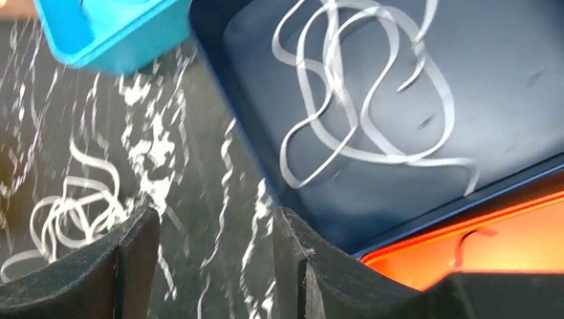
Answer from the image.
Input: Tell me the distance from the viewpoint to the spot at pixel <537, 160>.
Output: About 249 millimeters from the camera.
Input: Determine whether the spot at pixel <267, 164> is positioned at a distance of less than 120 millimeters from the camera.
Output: No.
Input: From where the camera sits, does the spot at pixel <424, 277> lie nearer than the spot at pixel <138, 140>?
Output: Yes.
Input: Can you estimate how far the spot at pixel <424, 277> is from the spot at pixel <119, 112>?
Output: approx 264 millimeters
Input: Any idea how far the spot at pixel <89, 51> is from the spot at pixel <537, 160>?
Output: The distance is about 289 millimeters.
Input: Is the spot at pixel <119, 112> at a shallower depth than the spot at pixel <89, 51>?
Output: No.
